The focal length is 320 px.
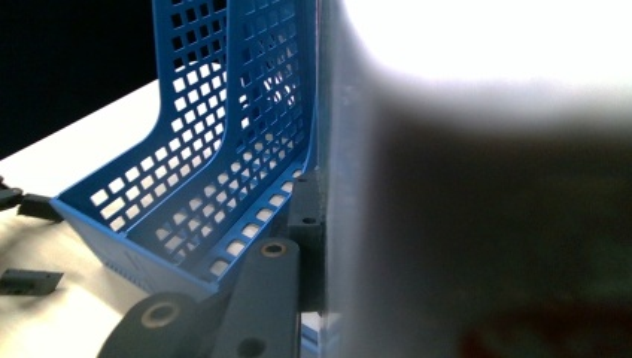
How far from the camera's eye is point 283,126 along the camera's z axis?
36.9 cm

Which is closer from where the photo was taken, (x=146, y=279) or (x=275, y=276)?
(x=275, y=276)

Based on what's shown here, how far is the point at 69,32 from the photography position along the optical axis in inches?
31.18

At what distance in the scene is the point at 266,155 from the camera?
0.36 metres

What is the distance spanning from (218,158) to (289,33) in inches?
5.69

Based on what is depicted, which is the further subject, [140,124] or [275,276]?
[140,124]

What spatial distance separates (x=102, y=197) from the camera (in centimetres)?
37.9

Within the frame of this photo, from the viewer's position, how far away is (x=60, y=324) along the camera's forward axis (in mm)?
269

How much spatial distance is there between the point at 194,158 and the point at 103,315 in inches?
7.17

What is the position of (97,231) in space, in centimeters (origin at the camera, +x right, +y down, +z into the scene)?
(-15.8, 3.8, 23.4)

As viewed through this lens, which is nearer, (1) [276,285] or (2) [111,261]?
(1) [276,285]

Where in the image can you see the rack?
(224,134)

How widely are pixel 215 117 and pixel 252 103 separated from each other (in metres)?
0.10

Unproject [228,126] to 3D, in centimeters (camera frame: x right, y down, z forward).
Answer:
(-7.5, -4.7, 28.2)

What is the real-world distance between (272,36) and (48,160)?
1.244ft

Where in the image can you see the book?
(477, 149)

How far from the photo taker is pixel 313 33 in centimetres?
33.5

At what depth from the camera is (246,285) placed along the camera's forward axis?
0.198 feet

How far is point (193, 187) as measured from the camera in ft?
0.88
